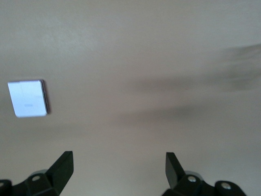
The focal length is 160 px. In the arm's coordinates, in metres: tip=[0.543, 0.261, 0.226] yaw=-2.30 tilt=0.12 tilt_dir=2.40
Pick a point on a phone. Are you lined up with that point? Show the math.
Phone: at (28, 98)
Going straight down, the gripper lands at: (126, 100)
Error right in the picture ≈ -0.237 m
Error up in the picture ≈ 0.011 m
Picture right, in the arm's axes = (cos(yaw), sin(yaw)) = (cos(-2.30), sin(-2.30)) = (-0.666, -0.746)
Picture up, in the arm's axes = (-sin(yaw), cos(yaw)) = (0.746, -0.666)
Move = error right * picture right + error up * picture up = -0.237 * (-0.666, -0.746) + 0.011 * (0.746, -0.666) = (0.166, 0.169) m
New position = tip + move = (0.543, 0.261) + (0.166, 0.169) = (0.709, 0.430) m
Length of the move = sqrt(0.166^2 + 0.169^2) = 0.237 m
Lined up (within 0.02 m)? 0.237 >= 0.02, so no
